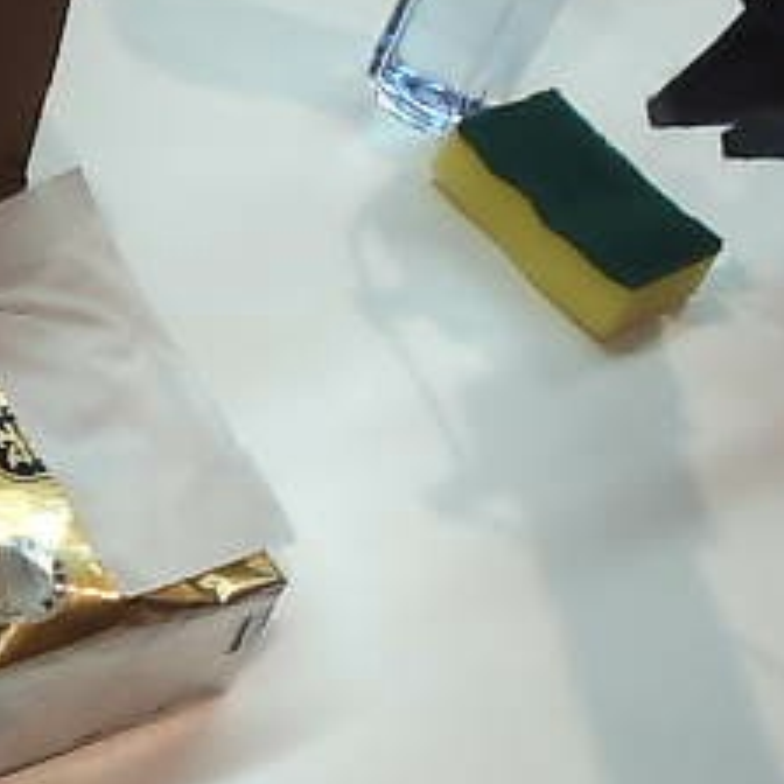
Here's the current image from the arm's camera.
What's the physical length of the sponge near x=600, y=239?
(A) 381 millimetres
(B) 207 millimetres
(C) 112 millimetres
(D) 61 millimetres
C
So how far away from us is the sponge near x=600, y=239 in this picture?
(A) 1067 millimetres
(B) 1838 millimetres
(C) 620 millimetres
C
